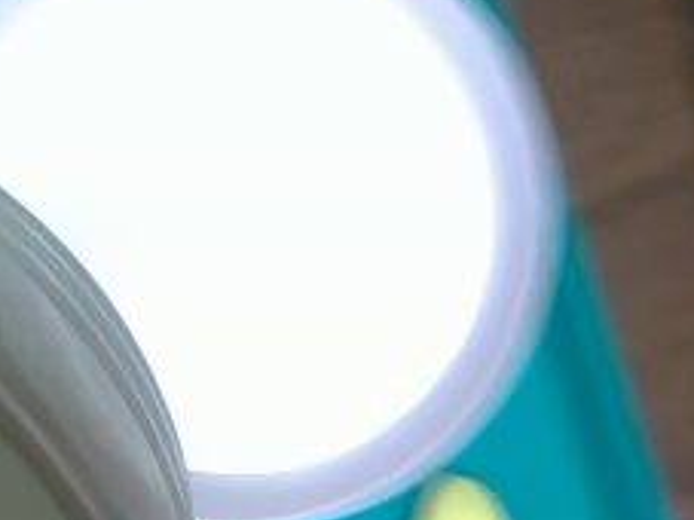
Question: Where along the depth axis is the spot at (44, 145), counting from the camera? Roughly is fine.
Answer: 11 inches

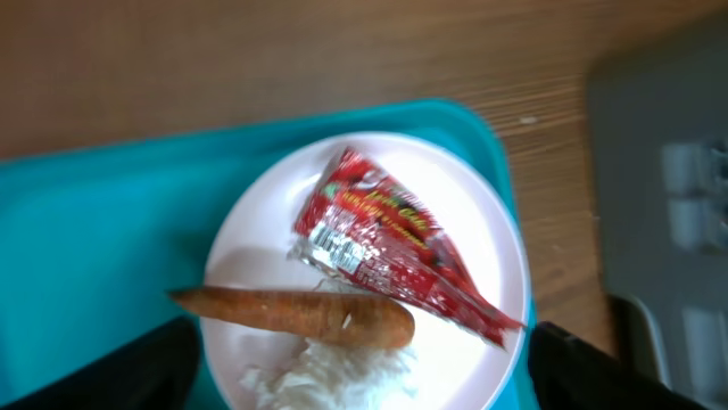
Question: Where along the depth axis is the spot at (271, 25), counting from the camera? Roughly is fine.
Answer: 9 inches

